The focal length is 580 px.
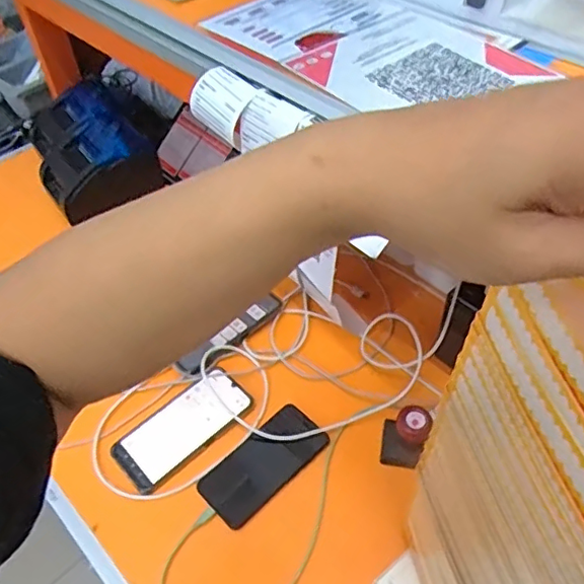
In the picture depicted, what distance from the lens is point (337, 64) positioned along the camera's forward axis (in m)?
0.664

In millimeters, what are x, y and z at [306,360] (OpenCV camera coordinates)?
(20, 91, 775)

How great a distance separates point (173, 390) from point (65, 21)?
0.742m

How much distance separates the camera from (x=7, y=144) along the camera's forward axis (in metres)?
1.209

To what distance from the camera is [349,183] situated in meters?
0.218

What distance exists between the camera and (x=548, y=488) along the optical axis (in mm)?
295

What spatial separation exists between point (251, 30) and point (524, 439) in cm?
62.2

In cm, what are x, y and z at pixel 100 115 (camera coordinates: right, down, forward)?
(-35.6, -33.0, 108.4)

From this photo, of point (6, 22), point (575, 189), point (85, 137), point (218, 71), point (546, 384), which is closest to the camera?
point (575, 189)

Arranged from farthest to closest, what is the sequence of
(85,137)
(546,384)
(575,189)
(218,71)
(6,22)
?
(6,22) → (85,137) → (218,71) → (546,384) → (575,189)

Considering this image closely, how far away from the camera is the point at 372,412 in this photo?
2.318ft

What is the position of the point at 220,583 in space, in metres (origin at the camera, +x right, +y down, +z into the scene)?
(-0.075, 0.306, 0.610)

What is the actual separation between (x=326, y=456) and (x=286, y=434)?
0.184 ft

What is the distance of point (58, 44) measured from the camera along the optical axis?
3.603 feet

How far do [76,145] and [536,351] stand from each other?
36.40 inches

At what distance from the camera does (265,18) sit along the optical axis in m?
0.767

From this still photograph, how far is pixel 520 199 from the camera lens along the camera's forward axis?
183mm

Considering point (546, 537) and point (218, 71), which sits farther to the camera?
point (218, 71)

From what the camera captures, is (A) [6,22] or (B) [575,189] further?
(A) [6,22]

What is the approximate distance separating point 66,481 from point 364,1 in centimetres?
71.9

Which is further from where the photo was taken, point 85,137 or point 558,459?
point 85,137

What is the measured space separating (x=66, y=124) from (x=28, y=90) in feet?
0.745

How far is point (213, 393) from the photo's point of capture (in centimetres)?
74.7
